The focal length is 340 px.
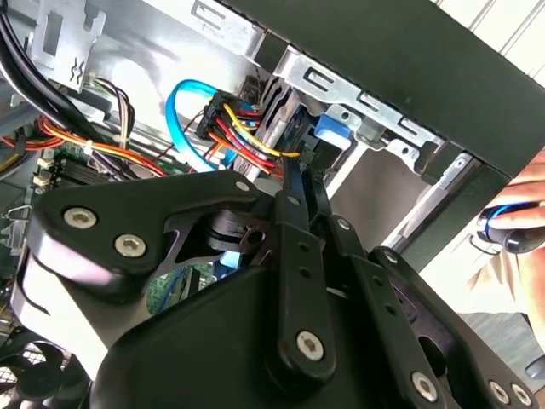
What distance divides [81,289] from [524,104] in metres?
0.170

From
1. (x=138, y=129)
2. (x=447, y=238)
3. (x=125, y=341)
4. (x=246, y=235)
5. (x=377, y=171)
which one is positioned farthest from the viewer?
(x=138, y=129)

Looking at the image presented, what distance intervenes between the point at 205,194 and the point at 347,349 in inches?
2.17

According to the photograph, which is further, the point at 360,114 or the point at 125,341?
the point at 360,114

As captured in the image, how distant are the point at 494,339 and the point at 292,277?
2.314 metres

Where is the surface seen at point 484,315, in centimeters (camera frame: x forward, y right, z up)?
(176.4, 113.1, -60.0)

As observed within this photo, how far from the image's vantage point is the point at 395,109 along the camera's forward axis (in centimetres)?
14.0

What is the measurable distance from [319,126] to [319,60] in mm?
33

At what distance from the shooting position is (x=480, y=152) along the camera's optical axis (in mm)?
148

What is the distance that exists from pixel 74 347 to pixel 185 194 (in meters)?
0.044

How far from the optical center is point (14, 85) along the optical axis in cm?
17.1

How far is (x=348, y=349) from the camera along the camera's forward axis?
0.250 ft

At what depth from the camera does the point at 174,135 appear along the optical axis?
0.152m

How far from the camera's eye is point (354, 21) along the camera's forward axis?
0.119 m

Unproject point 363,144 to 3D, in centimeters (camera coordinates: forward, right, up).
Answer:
(16.1, 4.4, 2.8)

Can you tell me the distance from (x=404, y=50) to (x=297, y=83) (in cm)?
4.1

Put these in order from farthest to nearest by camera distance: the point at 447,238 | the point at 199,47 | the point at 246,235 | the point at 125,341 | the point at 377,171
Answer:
the point at 199,47 > the point at 377,171 > the point at 447,238 > the point at 246,235 > the point at 125,341

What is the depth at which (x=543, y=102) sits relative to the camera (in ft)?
0.453

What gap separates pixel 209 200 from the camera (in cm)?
9.6

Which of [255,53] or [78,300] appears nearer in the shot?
[78,300]

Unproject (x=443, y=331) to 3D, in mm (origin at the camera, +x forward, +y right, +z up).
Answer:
(93, 48, -36)

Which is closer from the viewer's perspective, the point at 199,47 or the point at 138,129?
the point at 199,47

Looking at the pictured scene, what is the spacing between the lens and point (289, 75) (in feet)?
0.431
